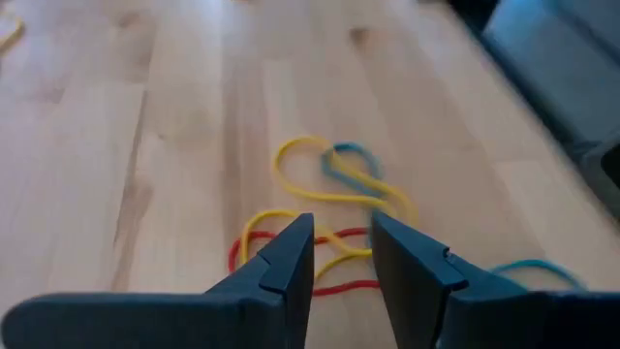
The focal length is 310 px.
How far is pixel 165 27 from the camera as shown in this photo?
23.0 centimetres

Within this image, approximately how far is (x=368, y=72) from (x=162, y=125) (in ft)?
0.432

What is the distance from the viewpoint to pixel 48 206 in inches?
5.62

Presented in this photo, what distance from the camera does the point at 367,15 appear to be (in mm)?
250

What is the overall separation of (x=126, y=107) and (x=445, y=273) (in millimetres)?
189

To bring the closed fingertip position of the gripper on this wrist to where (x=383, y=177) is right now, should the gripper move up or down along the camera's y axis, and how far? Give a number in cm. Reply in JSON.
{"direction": "up", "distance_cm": 1.9}

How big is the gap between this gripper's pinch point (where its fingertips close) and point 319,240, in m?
0.030

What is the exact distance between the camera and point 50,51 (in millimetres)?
209

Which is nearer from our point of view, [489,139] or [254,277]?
[254,277]

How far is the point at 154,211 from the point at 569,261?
0.186m

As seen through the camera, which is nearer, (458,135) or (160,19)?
(458,135)

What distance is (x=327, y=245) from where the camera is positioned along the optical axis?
0.136 m

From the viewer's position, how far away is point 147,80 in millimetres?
195

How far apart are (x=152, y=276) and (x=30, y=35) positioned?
0.703 ft

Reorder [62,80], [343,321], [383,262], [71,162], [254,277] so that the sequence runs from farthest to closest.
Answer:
[62,80], [71,162], [343,321], [383,262], [254,277]

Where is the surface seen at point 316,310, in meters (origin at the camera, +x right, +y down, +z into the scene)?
(0.001, 0.051, 0.121)

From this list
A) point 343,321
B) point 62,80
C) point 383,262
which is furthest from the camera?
point 62,80

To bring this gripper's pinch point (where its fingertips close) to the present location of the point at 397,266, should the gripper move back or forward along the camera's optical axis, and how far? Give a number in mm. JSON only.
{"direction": "back", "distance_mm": 29}

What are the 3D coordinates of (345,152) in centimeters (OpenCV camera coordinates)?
(1.7, -1.3, 16.6)

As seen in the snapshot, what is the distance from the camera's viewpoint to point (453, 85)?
20.3cm

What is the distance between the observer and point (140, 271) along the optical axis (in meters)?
0.127

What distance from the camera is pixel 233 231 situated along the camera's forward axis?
0.139m

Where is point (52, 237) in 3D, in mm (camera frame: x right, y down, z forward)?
(-113, 25, 135)

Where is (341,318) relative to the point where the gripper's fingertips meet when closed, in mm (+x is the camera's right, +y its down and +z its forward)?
(1, 35, 10)

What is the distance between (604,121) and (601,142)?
0.053m

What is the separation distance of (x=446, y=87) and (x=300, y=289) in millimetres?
176
